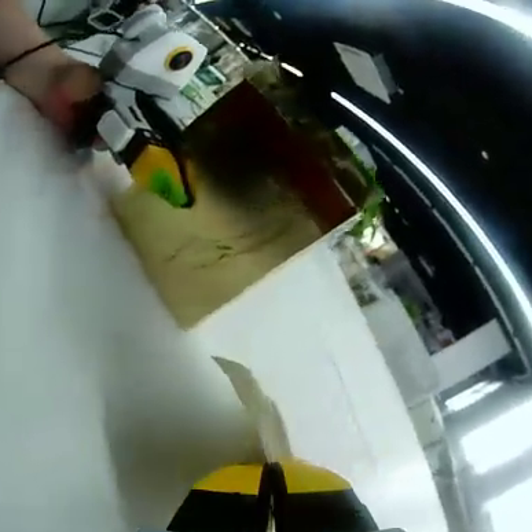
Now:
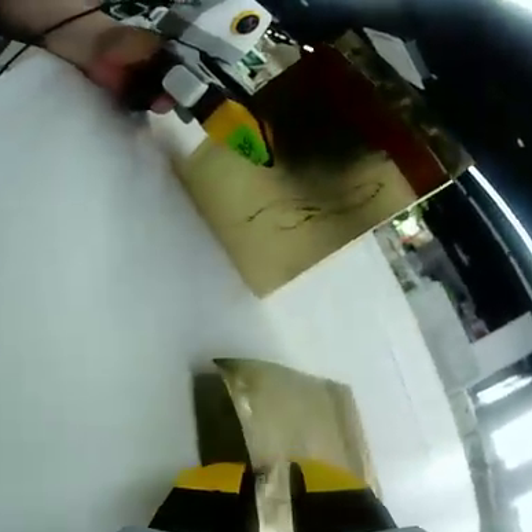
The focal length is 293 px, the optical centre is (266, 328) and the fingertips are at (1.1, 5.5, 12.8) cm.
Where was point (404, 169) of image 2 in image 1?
[314, 204]
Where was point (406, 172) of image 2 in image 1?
[315, 206]
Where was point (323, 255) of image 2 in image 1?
[239, 290]
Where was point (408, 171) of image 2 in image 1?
[318, 205]
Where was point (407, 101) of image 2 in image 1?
[324, 135]
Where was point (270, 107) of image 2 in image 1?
[195, 144]
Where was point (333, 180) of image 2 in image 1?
[249, 216]
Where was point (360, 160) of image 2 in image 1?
[276, 195]
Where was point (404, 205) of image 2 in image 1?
[314, 239]
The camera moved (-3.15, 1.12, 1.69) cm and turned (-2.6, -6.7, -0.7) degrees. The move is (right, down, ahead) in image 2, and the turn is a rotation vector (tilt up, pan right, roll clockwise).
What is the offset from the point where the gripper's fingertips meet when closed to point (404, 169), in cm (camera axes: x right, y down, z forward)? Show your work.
Same point in image 1: (314, 204)
Lens distortion: too large to triangulate
Depth by eye ≈ 13.5 cm
Right of the camera ≈ 7.8 cm
Down from the camera ≈ -9.1 cm
From the fingertips = (right, down, depth) − fingertips = (7.8, -9.1, 13.5) − (1.1, 5.5, 12.8) = (6.7, -14.6, 0.7) cm
Between the fingers? no
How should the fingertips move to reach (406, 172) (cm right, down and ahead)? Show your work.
Same point in image 1: (315, 206)
Lens distortion: too large to triangulate
Depth by eye ≈ 13.6 cm
Right of the camera ≈ 8.0 cm
Down from the camera ≈ -8.9 cm
From the fingertips = (right, down, depth) − fingertips = (8.0, -8.9, 13.6) − (1.1, 5.5, 12.8) = (6.9, -14.4, 0.8) cm
Between the fingers? no
